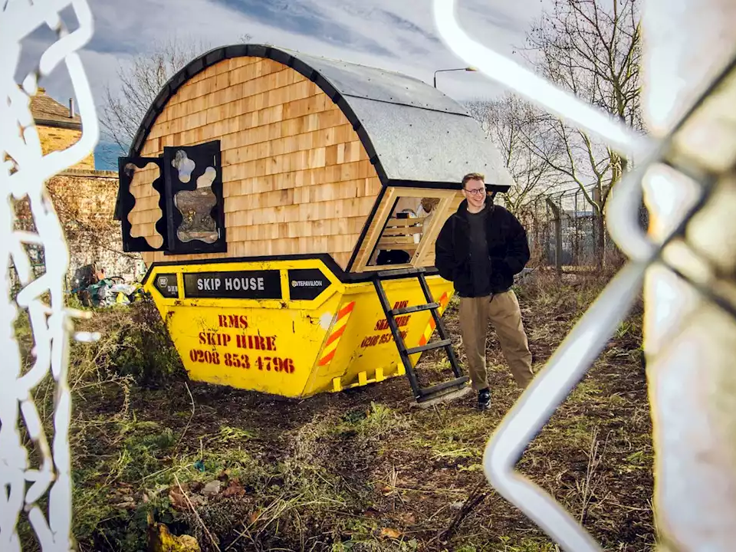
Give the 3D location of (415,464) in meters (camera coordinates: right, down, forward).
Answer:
(0.33, 1.30, 4.73)

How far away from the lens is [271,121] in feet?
20.2

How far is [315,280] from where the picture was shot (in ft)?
19.3

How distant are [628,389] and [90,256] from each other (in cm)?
1505

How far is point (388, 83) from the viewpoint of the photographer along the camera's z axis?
6.34 metres

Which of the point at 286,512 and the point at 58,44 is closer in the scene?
the point at 58,44

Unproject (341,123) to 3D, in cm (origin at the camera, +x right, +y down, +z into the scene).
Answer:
(-22, -124, 556)

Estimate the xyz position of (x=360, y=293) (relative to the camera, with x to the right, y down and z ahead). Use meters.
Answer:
(-0.06, 0.15, 5.97)

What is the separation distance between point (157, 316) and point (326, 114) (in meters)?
3.39

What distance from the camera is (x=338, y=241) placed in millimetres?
5735

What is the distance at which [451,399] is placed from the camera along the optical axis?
243 inches

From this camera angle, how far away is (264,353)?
21.2 feet

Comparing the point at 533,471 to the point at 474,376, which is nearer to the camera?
the point at 533,471

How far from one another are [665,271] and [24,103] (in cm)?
181

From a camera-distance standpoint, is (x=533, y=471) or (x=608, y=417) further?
(x=608, y=417)

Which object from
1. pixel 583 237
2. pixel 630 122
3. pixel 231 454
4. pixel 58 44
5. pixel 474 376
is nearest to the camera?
pixel 58 44

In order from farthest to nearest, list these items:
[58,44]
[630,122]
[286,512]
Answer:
[630,122], [286,512], [58,44]

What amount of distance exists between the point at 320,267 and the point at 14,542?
3917mm

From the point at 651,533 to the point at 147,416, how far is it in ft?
14.7

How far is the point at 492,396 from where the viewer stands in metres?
6.38

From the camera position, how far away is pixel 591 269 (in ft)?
42.0

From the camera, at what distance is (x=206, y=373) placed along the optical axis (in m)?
7.15

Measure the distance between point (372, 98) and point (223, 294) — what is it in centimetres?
244
